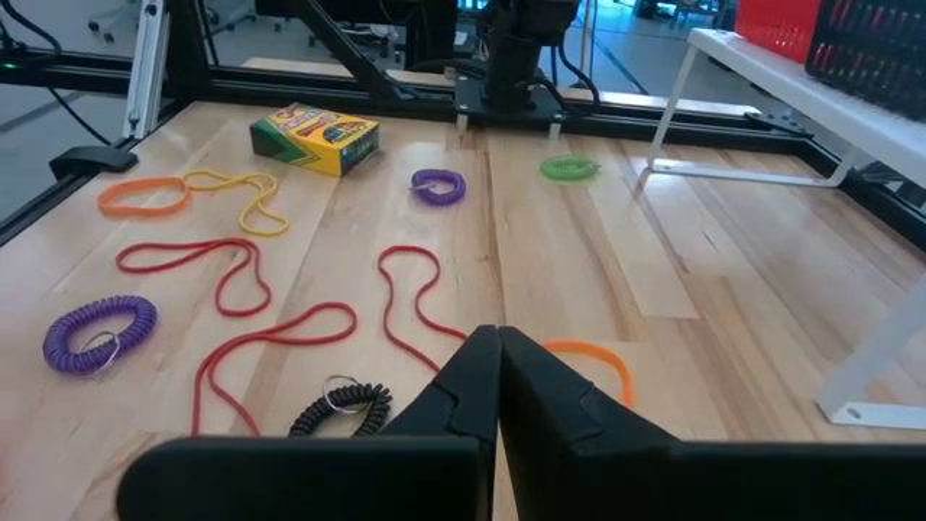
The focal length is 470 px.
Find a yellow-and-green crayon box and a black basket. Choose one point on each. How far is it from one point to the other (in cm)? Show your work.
Yellow-and-green crayon box: pixel (313, 138), depth ≈ 41.8 cm
Black basket: pixel (865, 60), depth ≈ 28.2 cm
Offset across the image ≈ 37.8 cm
Depth offset = 41.8 − 28.2 = 13.6 cm
Distance = √(offset across the image² + depth offset²) = √(37.8² + 13.6²) = 40.2 cm
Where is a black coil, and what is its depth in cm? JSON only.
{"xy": [352, 395], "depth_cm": 23.2}
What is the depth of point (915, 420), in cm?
26.2
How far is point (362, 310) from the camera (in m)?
0.29
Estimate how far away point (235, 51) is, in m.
3.09
